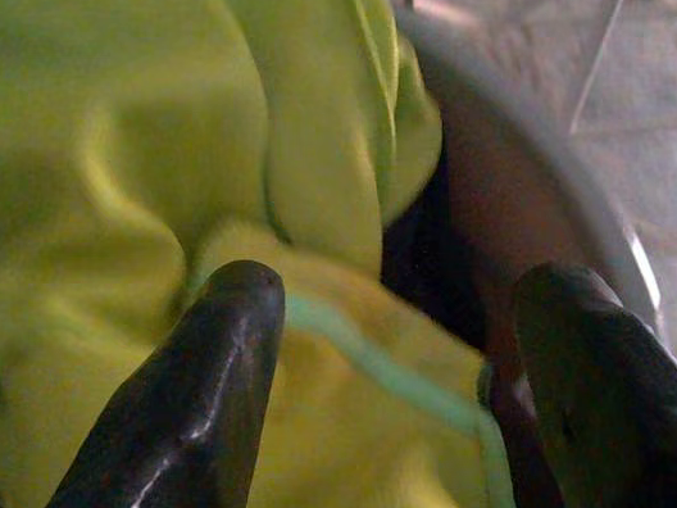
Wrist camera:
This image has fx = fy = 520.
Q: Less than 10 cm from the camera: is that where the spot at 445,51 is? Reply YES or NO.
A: NO
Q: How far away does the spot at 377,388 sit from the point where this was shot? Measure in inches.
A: 6.0 in
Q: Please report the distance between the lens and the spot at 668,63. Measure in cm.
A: 95.4 cm
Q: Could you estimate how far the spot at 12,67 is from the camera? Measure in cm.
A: 14.8 cm
